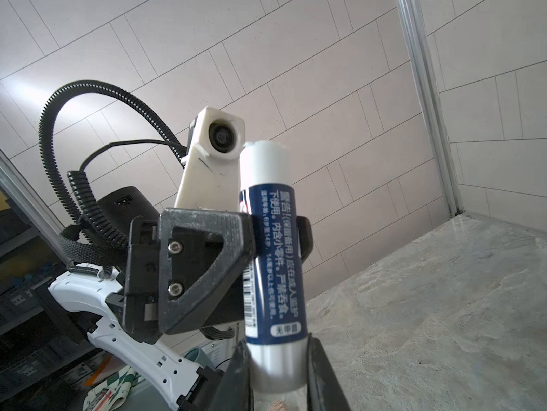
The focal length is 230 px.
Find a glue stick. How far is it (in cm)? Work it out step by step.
Position in the image: (273, 293)
Edge pixels: (246, 268), (301, 263)
Size in the image = sqrt((301 - 246)^2 + (268 - 263)^2) = 55 px
Real size: about 2.2 cm
Distance = focal length * real size / size in the image = 230 * 2.2 / 55 = 9.2 cm
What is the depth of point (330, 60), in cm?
59.9
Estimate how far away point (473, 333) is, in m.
0.407
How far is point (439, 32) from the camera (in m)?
0.543
